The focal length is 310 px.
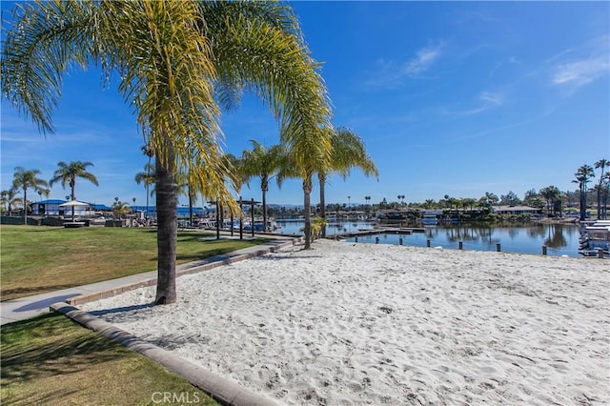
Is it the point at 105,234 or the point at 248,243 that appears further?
the point at 105,234

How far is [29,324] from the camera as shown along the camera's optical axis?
5395 millimetres

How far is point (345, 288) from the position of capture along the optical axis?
24.7 ft

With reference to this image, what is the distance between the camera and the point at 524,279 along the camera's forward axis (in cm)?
816

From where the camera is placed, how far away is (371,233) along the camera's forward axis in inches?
1494

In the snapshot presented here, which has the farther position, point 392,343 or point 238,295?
point 238,295

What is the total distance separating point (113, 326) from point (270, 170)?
22.1 metres

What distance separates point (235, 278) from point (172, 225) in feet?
11.0

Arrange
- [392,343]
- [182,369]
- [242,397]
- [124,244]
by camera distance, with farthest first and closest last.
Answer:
[124,244]
[392,343]
[182,369]
[242,397]

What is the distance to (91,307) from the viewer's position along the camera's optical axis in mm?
6488

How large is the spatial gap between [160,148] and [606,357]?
6029 millimetres

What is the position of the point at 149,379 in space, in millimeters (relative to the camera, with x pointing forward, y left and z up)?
(3291, 1669, -1894)

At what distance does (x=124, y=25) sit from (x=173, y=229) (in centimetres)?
371

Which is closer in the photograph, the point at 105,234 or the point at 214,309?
the point at 214,309

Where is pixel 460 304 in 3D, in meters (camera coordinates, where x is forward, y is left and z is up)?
(6.11, -3.10, -2.02)

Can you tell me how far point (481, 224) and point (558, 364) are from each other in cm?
8354

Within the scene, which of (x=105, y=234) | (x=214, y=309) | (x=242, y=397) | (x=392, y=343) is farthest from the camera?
(x=105, y=234)

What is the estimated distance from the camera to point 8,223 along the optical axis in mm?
38969

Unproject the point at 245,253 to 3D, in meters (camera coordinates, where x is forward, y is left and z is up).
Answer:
(13.64, 2.64, -2.22)

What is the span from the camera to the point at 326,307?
19.9ft

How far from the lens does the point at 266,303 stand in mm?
6461

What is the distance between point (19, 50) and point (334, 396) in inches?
271

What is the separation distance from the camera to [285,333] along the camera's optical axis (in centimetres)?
481
